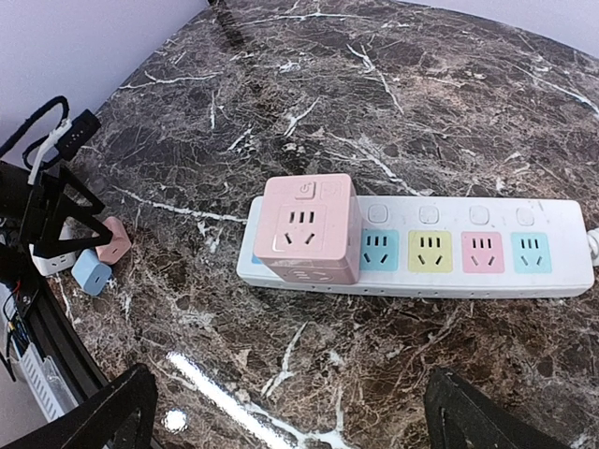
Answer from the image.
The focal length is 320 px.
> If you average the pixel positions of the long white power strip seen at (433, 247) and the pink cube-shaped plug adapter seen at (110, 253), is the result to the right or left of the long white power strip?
left
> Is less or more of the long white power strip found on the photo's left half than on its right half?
less
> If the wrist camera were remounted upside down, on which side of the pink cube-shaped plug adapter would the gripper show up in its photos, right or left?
left
